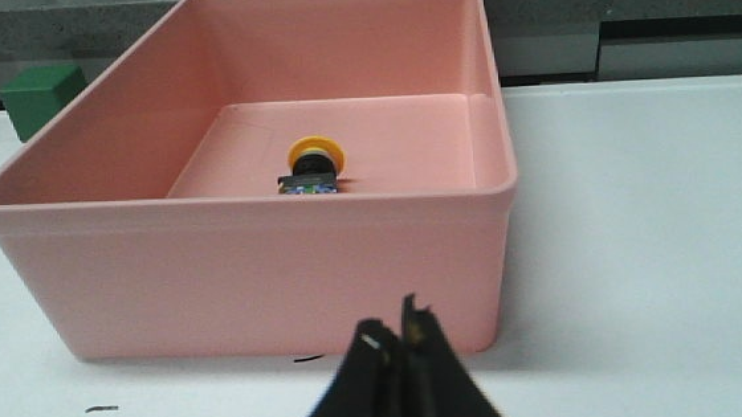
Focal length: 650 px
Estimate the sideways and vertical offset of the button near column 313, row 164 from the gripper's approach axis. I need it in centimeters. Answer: 5.3 left, 6.3 down
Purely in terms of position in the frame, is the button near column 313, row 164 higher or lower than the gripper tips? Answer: higher
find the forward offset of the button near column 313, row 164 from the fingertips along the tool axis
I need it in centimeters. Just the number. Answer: 30.3
